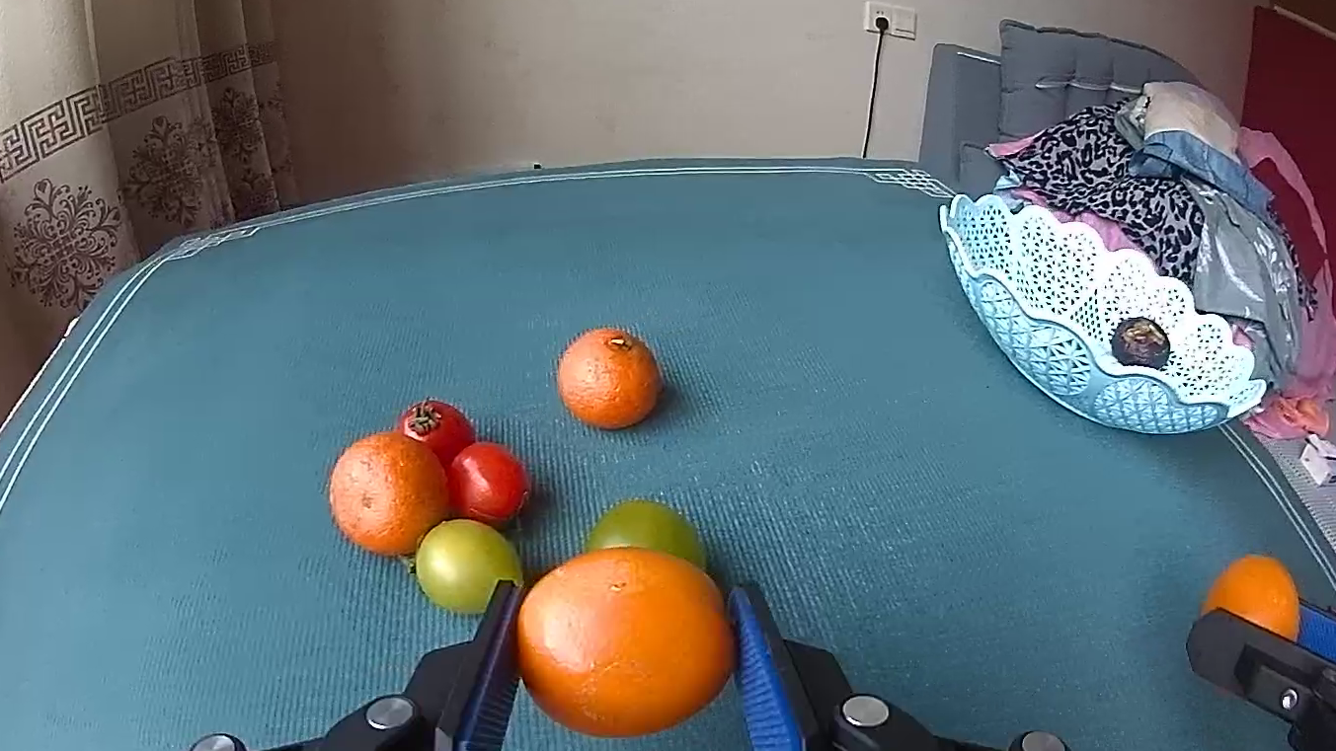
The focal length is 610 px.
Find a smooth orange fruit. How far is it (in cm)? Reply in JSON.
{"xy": [626, 638], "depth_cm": 10.0}
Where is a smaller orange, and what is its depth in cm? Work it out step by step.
Pixel: (609, 381)
Edges: (557, 378), (661, 378)
Apparent size = 661 - 557 = 104 px
True size ≈ 3.9 cm
Distance = focal length × true size / apparent size = 610 × 3.9 / 104 = 22.9 cm
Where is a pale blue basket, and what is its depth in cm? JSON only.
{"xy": [1043, 282], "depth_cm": 32.3}
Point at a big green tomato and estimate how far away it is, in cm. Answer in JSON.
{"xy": [461, 559], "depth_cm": 16.3}
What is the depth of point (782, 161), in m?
0.529
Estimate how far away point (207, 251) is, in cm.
38.5
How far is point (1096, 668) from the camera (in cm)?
15.3
